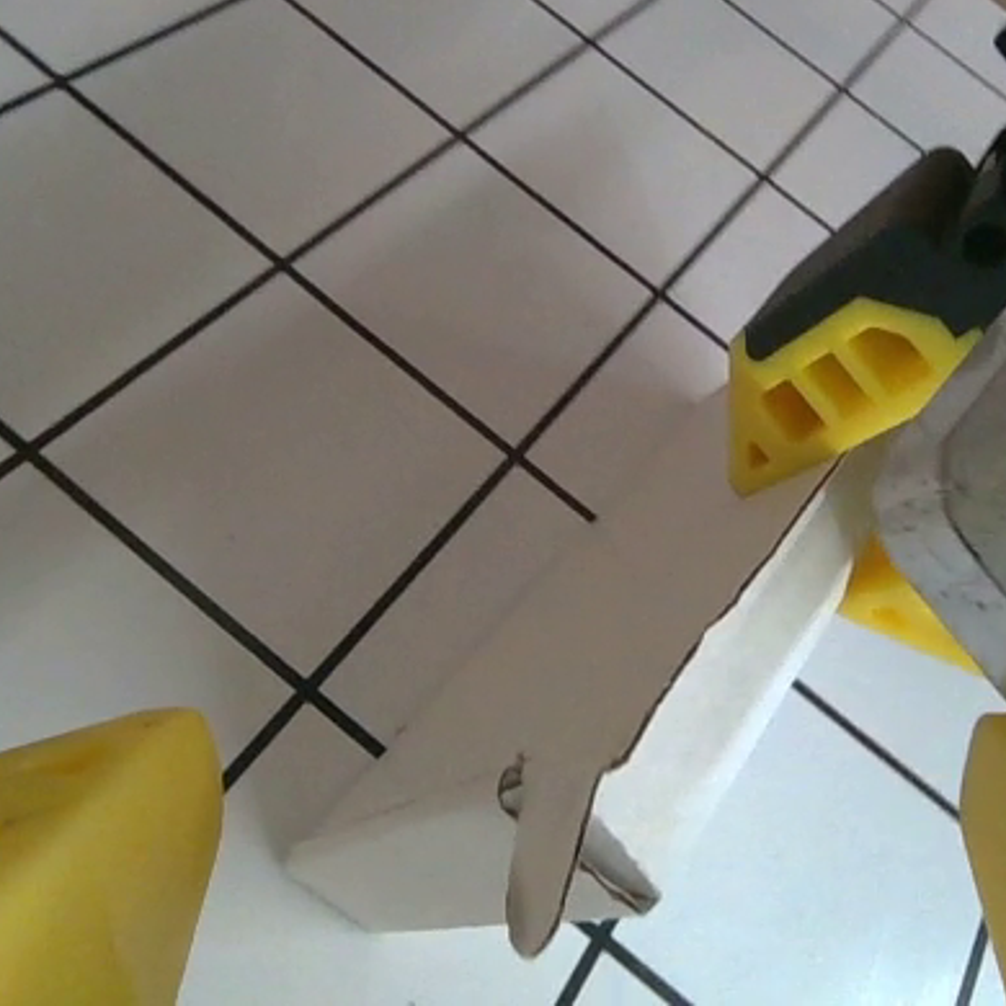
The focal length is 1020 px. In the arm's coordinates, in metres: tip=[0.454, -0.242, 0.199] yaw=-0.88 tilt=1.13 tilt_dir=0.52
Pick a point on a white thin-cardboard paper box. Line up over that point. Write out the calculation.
White thin-cardboard paper box: pixel (548, 793)
Going straight down, the gripper lands at: (300, 989)
Error right in the image ≈ 0.014 m
Error up in the image ≈ 0.013 m
Image right, in the arm's axes = (cos(yaw), sin(yaw)) = (cos(-0.88), sin(-0.88)) = (0.637, -0.771)
Image up, in the arm's axes = (-sin(yaw), cos(yaw)) = (0.771, 0.637)
Move = error right × image right + error up × image up = 0.014 × (0.637, -0.771) + 0.013 × (0.771, 0.637) = (0.019, -0.003) m
Target = tip + move = (0.454, -0.242) + (0.019, -0.003) = (0.473, -0.245) m
Distance to move = √(0.019² + (-0.003)²) = 0.019 m
Lined up before the move (within 0.02 m)? 0.019 < 0.02, so yes
